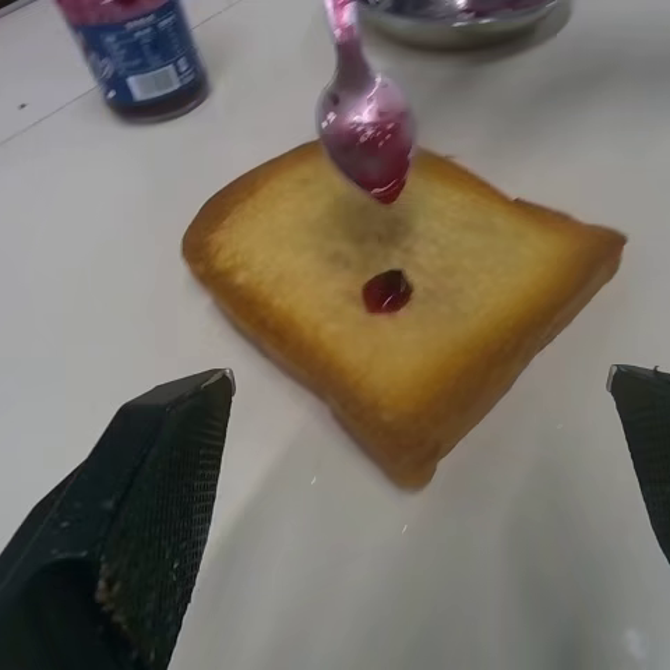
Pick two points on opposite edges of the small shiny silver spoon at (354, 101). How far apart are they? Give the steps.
Actual size ≈ 2.6 cm
Endpoints: (318, 101), (406, 101)
Size in the image = 406 − 318 = 88 px
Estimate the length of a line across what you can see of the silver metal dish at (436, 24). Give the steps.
Actual size ≈ 9.4 cm
Endpoints: (370, 24), (535, 24)
Size in the image = 535 − 370 = 165 px
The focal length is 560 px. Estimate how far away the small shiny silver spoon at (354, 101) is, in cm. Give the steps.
Depth = focal length × actual size / size in the image = 560 × 2.6 / 88 = 16.5 cm
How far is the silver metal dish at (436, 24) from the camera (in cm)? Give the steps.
Depth = focal length × actual size / size in the image = 560 × 9.4 / 165 = 31.9 cm
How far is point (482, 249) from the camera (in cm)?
18.7
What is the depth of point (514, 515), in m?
0.152
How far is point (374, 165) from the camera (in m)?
0.156
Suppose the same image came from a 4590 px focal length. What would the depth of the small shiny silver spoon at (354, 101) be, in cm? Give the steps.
Depth = focal length × actual size / size in the image = 4590 × 2.6 / 88 = 135.6 cm
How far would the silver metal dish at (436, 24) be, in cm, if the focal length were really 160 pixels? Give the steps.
Depth = focal length × actual size / size in the image = 160 × 9.4 / 165 = 9.1 cm
